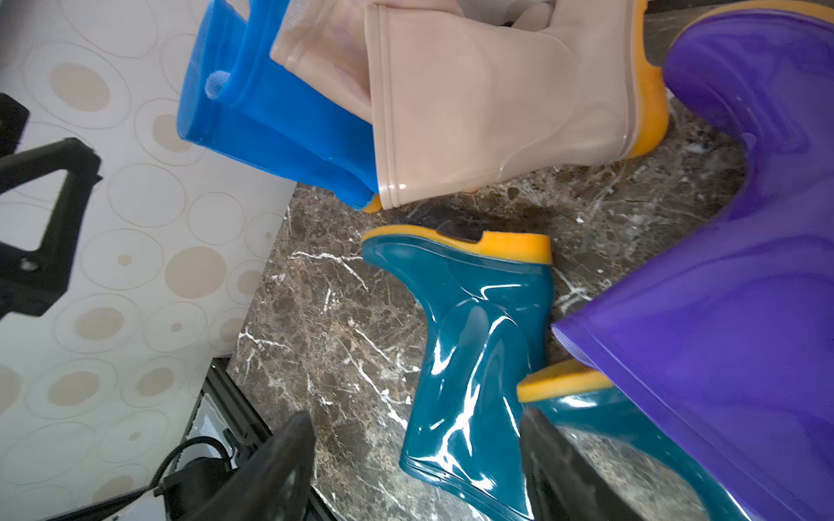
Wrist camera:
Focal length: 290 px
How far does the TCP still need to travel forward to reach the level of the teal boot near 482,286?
20.6 cm
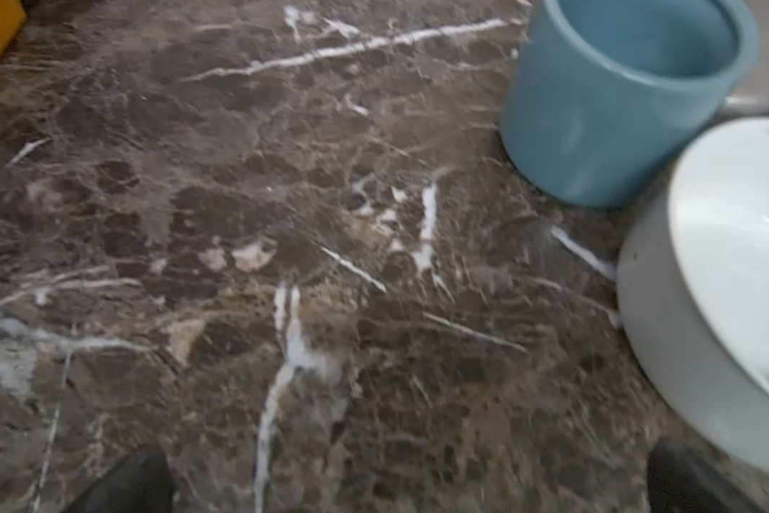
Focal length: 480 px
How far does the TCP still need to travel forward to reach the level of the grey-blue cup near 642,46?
14.9 cm
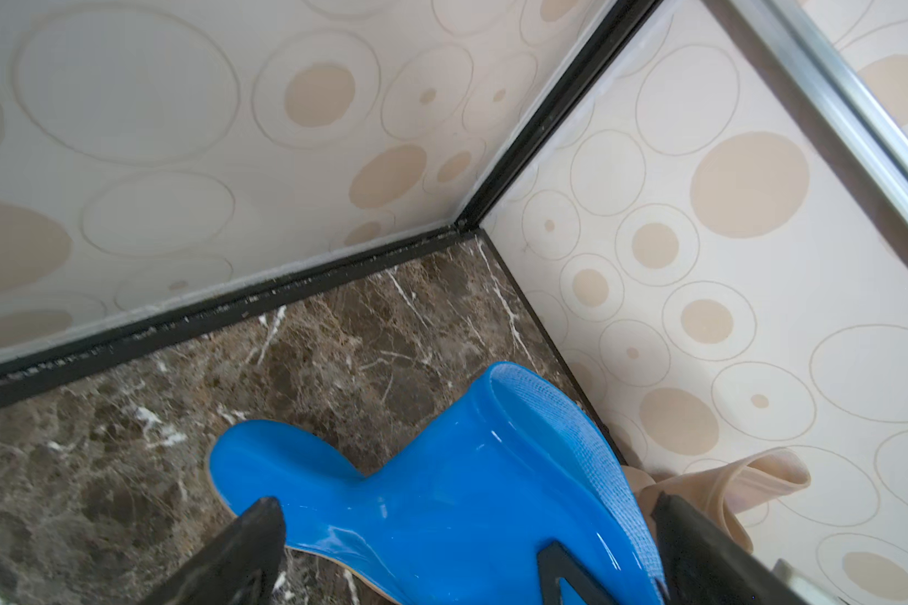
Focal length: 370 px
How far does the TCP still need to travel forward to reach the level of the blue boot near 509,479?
7.5 cm
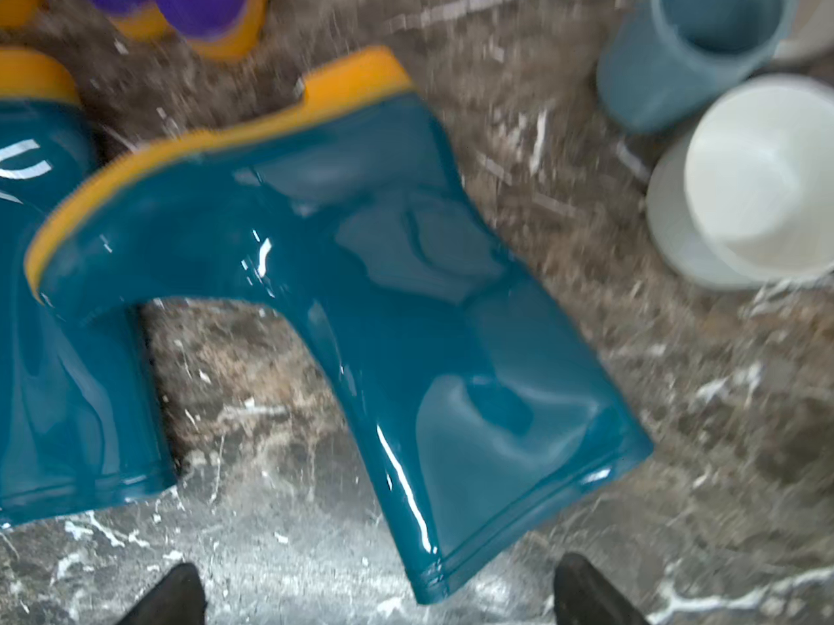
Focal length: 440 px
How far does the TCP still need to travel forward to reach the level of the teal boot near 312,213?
18.9 cm
